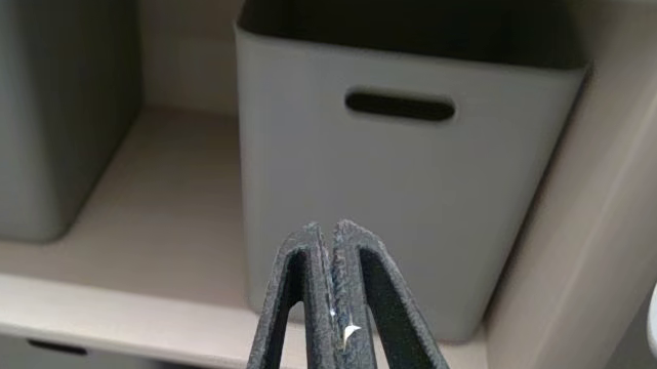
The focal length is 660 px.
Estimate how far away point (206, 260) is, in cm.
73.5
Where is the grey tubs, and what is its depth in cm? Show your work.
Location: (404, 142)
Endpoints: (240, 136), (544, 174)
Size in the image = √((544 - 240)² + (174 - 136)²) = 306 px
Physical size ≈ 23.8 cm
Distance from the camera = focal length × physical size / size in the image = 660 × 23.8 / 306 = 51.3 cm
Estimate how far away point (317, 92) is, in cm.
48.1
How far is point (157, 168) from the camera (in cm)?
84.5
